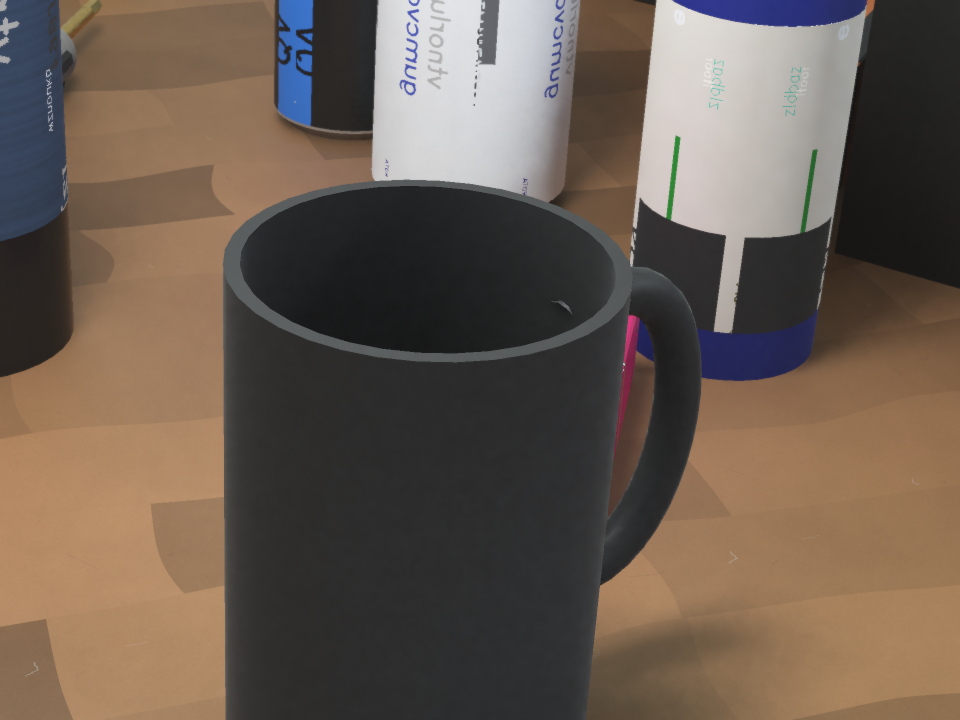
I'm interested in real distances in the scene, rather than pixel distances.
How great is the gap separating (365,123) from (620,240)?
0.355ft

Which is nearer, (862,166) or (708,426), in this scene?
(708,426)

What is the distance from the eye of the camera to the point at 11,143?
50.2cm

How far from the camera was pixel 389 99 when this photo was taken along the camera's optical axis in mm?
620

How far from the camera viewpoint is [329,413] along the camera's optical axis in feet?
1.090

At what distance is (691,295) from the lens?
21.34 inches

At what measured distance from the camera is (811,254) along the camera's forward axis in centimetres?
54.2

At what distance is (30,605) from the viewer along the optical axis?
442 millimetres

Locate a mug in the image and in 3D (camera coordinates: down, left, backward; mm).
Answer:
(433, 464), at (18, 8, -333)

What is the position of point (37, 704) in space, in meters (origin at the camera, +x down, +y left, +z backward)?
(0.072, 0.092, -0.413)

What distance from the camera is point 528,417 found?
33.4 cm

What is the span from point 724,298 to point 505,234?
0.542 feet

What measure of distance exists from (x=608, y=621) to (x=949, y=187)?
21.9 centimetres

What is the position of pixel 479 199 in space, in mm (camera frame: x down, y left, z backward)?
(-31, 0, -385)

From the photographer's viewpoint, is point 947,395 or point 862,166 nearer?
point 947,395

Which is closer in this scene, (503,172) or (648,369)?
(648,369)

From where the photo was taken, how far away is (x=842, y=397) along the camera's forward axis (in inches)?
21.54

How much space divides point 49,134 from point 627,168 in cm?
23.2
